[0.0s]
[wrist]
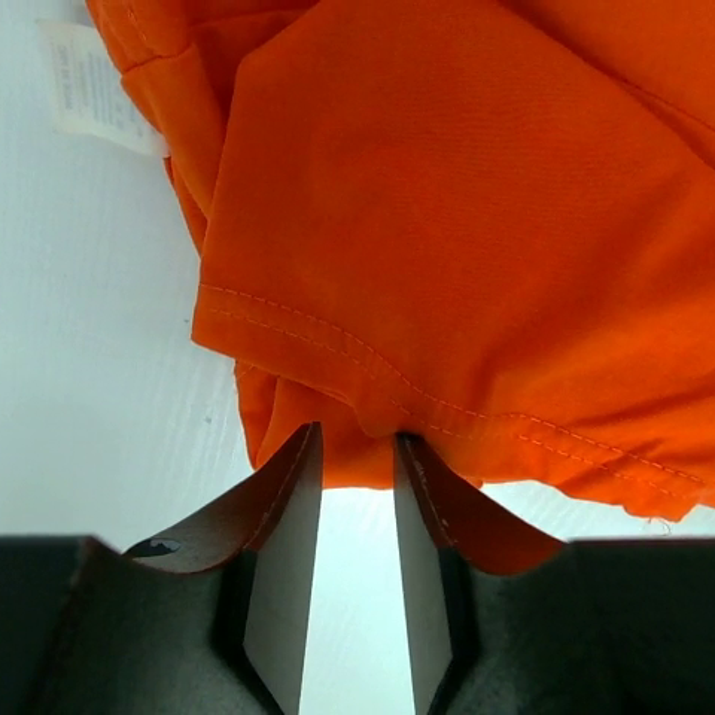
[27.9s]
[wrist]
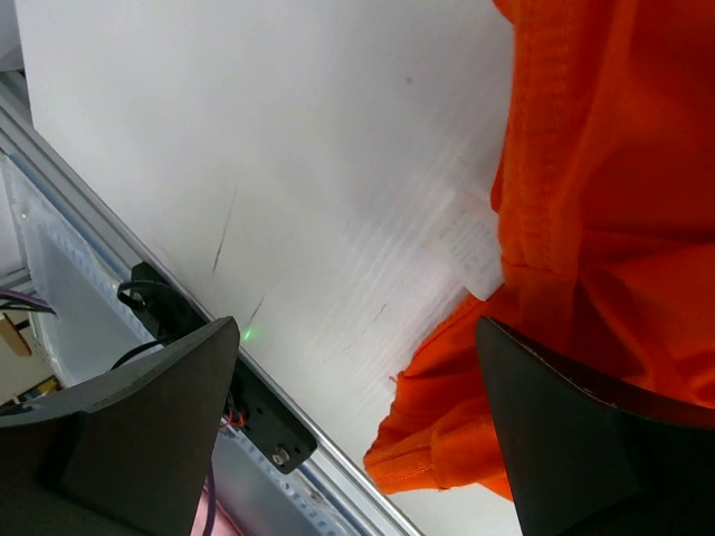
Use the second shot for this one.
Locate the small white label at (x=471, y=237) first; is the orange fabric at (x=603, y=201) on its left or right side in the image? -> Right
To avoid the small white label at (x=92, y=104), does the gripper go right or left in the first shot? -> Right
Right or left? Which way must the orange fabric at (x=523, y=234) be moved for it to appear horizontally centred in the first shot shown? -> Left
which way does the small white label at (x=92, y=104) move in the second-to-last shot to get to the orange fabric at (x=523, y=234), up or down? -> Down
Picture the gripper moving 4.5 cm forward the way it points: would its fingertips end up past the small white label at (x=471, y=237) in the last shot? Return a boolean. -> True
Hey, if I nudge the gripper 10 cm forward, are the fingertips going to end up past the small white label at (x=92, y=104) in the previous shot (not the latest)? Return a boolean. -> True
